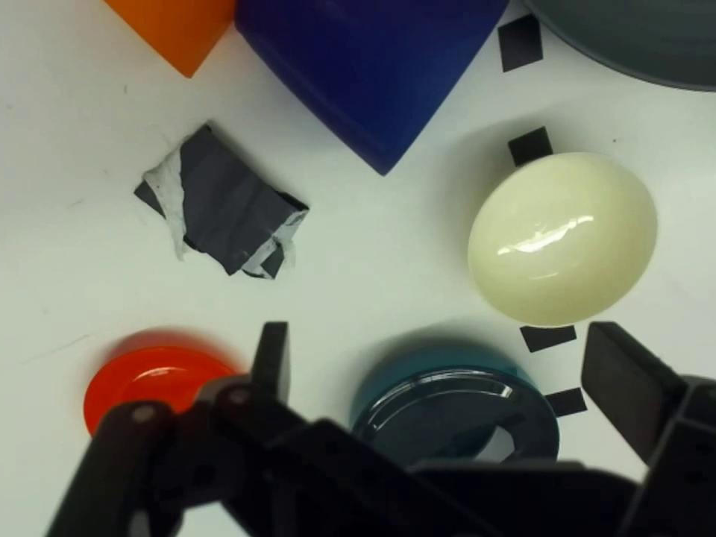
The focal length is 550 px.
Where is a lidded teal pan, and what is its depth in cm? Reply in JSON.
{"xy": [460, 418], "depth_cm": 28.7}
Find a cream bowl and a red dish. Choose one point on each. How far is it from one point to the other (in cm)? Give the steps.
Cream bowl: pixel (564, 239), depth ≈ 25.8 cm
Red dish: pixel (158, 384), depth ≈ 29.8 cm
Difference in the image plane ≈ 21.8 cm
Depth difference = 29.8 - 25.8 = 4.0 cm
Distance = √(difference in the image plane² + depth difference²) = √(21.8² + 4.0²) = 22.2 cm
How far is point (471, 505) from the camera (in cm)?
8.4
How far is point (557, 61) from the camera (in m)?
0.24
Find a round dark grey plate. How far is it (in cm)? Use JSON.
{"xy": [691, 52], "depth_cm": 22.3}
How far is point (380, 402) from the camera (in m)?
0.29
